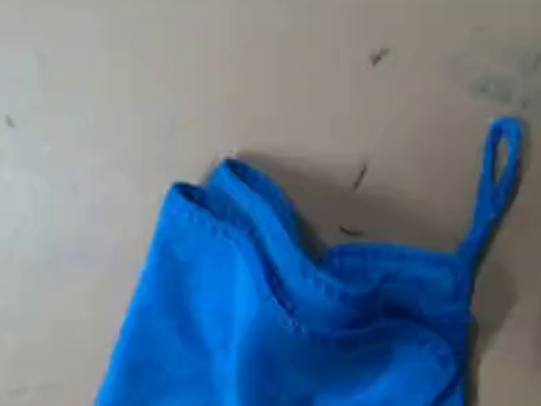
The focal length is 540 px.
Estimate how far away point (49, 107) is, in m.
0.174
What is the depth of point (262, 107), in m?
0.167
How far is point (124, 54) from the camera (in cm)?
16.6
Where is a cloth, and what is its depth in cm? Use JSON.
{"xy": [275, 373], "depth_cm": 18.8}
